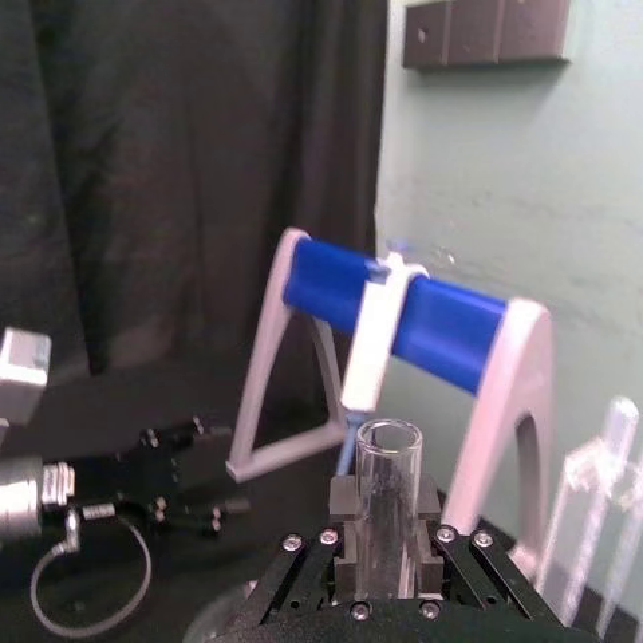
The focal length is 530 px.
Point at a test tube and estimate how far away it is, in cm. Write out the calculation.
Pixel: (377, 563)
Edges: (359, 509), (415, 509)
Apparent span = 415 - 359 = 56 px
True span ~ 1.5 cm
Depth = focal length * true span / apparent span = 530 * 1.5 / 56 = 14.2 cm
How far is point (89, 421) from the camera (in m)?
0.705
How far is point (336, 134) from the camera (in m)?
0.882
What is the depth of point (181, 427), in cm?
46.8
